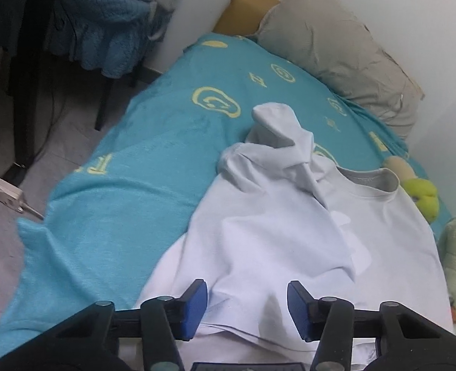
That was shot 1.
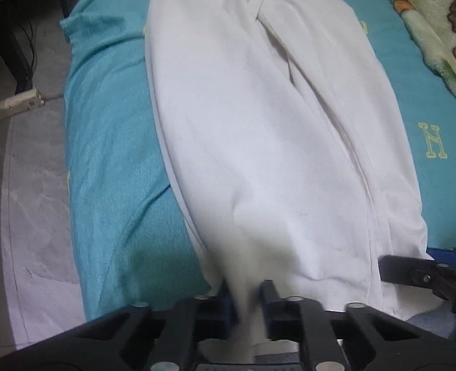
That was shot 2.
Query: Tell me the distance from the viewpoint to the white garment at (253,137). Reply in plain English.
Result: The distance between the lens and the white garment at (253,137) is 17.5cm.
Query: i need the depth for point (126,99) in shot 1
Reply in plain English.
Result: The camera sees point (126,99) in shot 1 at a depth of 98.0cm.
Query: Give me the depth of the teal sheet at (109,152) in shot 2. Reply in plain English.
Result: The teal sheet at (109,152) in shot 2 lies at roughly 19.7cm from the camera.
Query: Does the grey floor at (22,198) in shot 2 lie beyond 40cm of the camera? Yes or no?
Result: yes
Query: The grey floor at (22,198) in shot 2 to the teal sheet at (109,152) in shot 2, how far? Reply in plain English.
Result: From the grey floor at (22,198) in shot 2 to the teal sheet at (109,152) in shot 2 it is 52.3cm.
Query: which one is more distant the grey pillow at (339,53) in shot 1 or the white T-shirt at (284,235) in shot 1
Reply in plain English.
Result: Of the grey pillow at (339,53) in shot 1 and the white T-shirt at (284,235) in shot 1, the one sitting further away is the grey pillow.
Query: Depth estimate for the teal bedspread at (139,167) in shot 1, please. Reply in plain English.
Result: The depth of the teal bedspread at (139,167) in shot 1 is 24.1cm.
